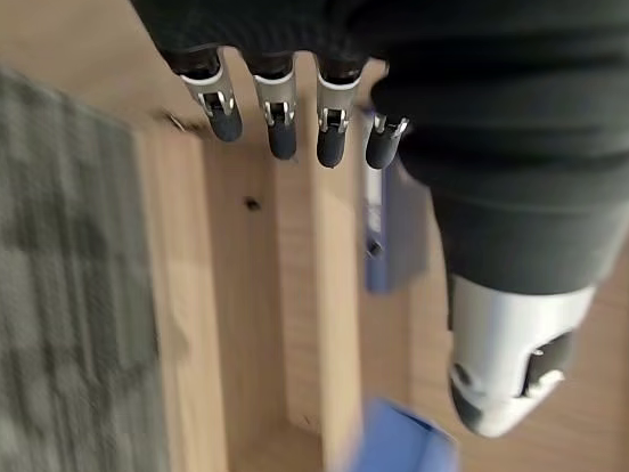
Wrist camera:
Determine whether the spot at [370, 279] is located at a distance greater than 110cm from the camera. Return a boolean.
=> False
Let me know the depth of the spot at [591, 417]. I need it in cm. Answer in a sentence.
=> The spot at [591, 417] has a depth from the camera of 61cm.
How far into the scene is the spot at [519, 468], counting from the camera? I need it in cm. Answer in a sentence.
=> In camera coordinates, the spot at [519, 468] has a depth of 68cm.
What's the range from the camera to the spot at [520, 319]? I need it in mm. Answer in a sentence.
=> The distance between the lens and the spot at [520, 319] is 66mm.
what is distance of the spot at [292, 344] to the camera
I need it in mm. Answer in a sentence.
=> The spot at [292, 344] sits 961mm from the camera.
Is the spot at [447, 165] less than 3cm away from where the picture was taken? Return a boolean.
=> False
